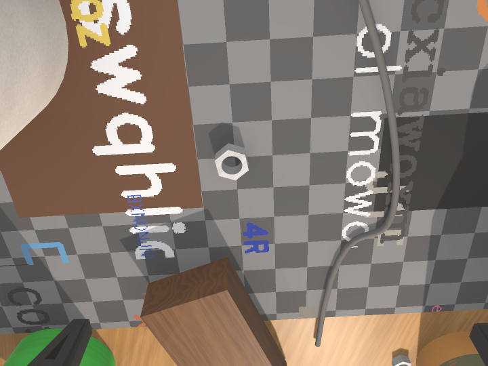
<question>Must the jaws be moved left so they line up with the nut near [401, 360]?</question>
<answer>no</answer>
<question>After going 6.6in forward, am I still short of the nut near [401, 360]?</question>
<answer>no</answer>
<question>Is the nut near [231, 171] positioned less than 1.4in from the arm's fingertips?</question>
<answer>no</answer>
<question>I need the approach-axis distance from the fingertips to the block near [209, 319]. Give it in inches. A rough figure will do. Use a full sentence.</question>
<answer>Measured along the approach axis, the fingertips are short of the block near [209, 319] by 3in.</answer>
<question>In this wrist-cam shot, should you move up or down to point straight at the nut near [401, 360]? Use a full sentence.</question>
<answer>The gripper, to aim squarely at the nut near [401, 360], must move in the image down.</answer>
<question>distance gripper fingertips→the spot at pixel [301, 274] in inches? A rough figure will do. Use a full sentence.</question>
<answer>The spot at pixel [301, 274] lies roughly 4in from the fingertips.</answer>
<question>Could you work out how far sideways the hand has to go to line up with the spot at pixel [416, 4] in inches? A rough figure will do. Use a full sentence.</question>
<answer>Measured sideways from the fingers, the position of the spot at pixel [416, 4] is 2in to the right.</answer>
